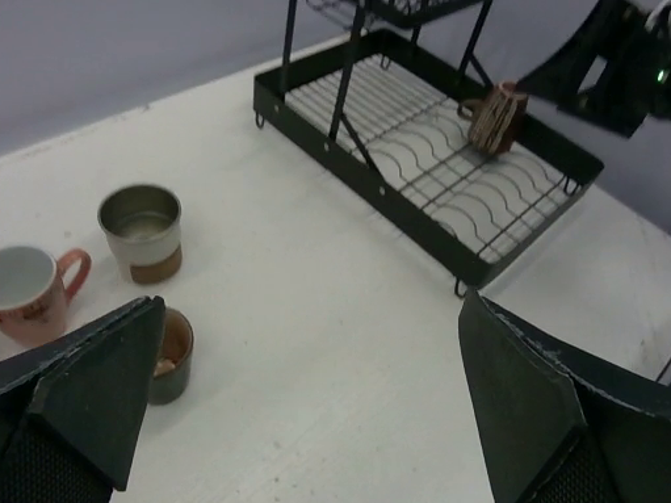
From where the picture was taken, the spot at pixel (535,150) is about 73.5 cm away.
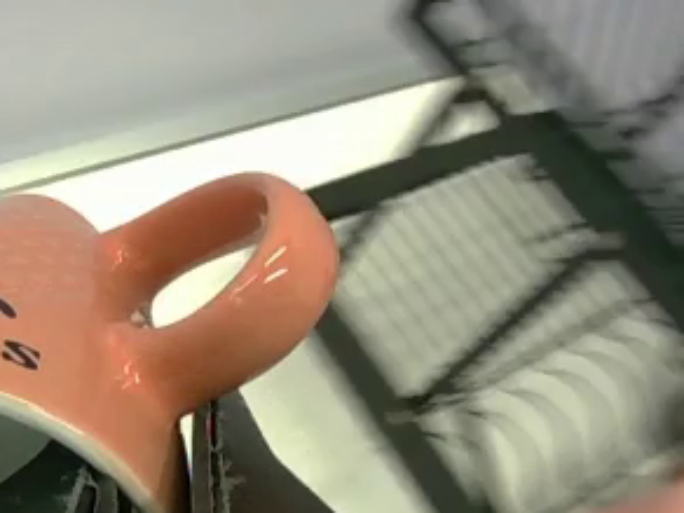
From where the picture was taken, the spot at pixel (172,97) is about 66.7 cm away.
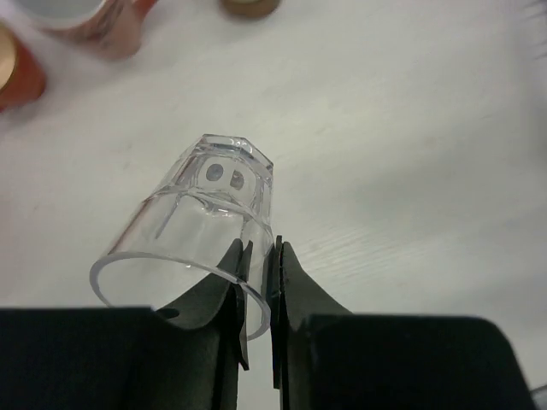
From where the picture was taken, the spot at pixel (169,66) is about 28.6 cm away.
